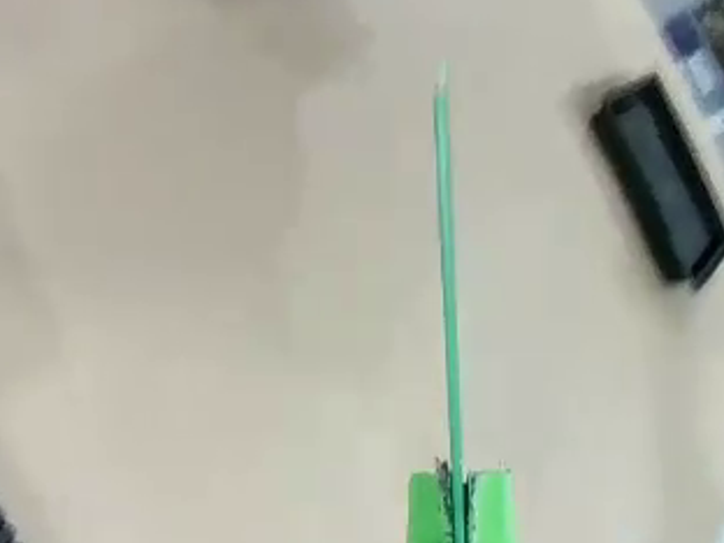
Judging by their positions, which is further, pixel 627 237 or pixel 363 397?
pixel 627 237

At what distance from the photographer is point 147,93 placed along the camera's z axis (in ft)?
1.342

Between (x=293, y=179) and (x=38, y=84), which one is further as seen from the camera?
(x=293, y=179)

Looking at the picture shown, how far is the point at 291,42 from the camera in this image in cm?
48.8

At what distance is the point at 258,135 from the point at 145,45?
0.259 feet

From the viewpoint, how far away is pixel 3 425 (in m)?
0.311

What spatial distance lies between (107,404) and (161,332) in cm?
4.4

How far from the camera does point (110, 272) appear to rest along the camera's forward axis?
0.365m

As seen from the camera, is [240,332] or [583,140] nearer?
[240,332]

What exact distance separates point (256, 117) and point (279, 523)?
213 mm

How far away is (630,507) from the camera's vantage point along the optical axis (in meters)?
0.571

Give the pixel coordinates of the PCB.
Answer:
[446, 284]

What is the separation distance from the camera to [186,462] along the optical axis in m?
0.360

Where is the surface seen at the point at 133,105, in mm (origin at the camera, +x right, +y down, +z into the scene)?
(-114, -81, 401)

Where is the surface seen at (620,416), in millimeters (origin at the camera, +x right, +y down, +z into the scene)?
(191, 108, 599)

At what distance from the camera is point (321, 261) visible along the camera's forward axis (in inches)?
17.77

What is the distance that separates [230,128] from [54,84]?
0.101 metres

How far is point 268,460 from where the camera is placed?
1.277ft
